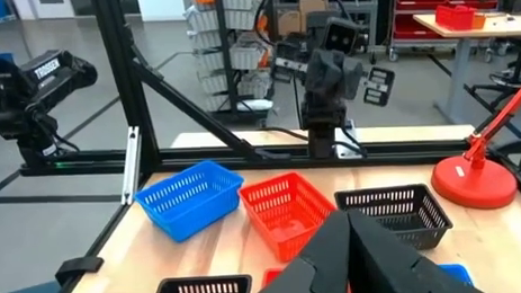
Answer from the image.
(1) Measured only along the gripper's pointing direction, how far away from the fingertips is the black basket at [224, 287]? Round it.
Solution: About 0.27 m
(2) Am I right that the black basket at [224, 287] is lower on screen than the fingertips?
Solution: Yes
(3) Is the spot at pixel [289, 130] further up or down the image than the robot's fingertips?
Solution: Up
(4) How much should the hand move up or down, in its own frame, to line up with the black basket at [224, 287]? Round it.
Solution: Down 0.25 m
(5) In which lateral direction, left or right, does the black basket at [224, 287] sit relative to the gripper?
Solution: Left
